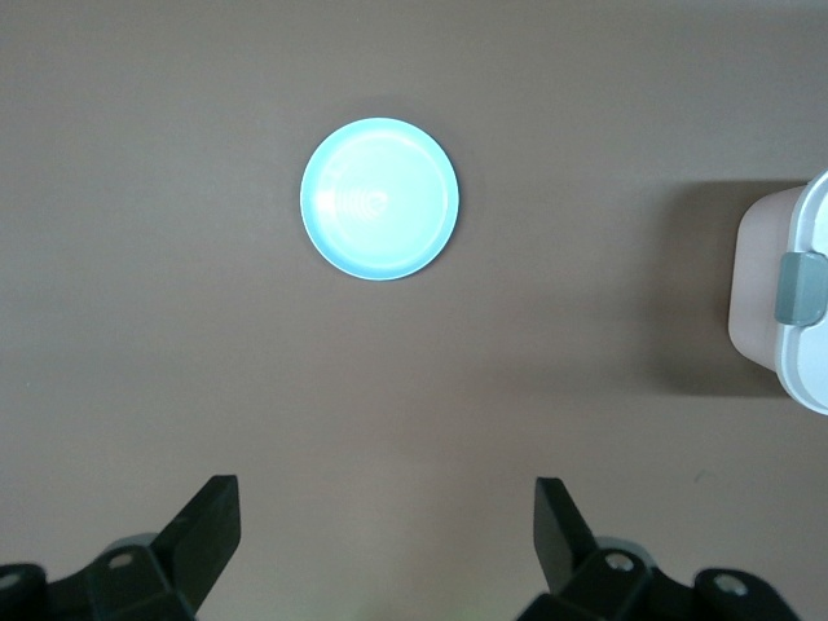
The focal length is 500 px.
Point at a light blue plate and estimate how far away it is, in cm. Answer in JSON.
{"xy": [379, 198], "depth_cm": 59.1}
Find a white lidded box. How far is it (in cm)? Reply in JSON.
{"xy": [776, 298], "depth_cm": 45.5}
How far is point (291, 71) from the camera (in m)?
0.58
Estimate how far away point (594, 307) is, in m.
0.61
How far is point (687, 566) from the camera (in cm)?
65.0
